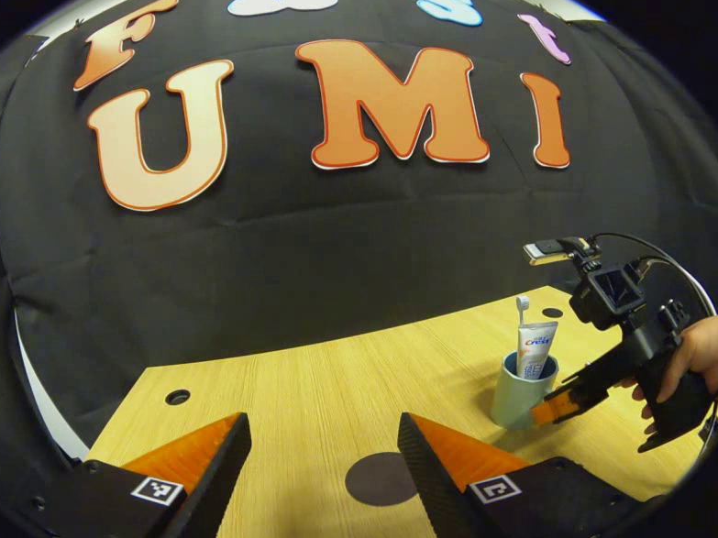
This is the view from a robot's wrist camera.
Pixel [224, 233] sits 20.9 inches from the camera.
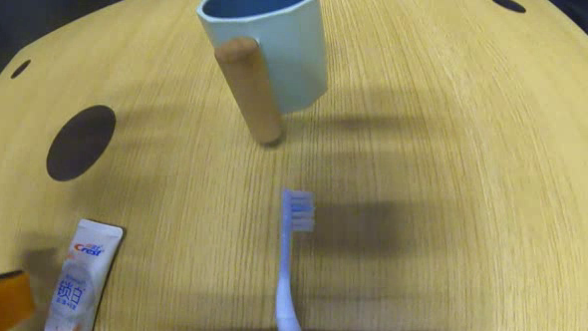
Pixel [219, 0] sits 7.0 inches from the camera.
